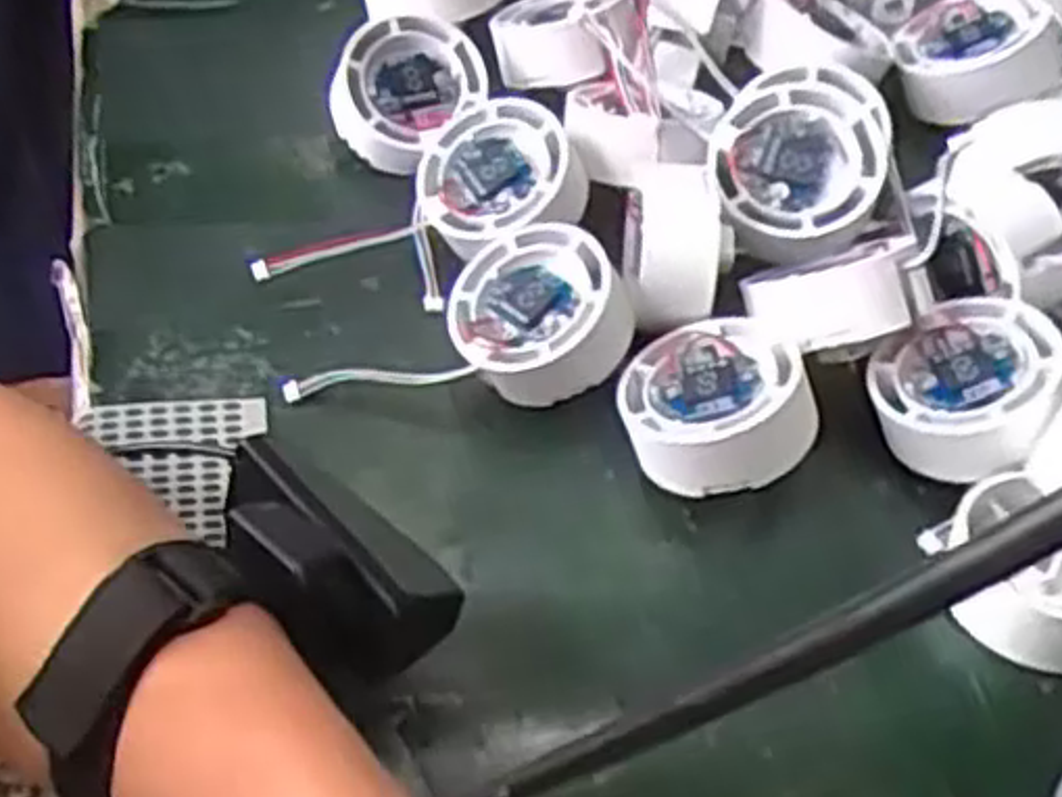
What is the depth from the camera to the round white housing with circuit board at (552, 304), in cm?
41.3
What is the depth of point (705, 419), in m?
0.379
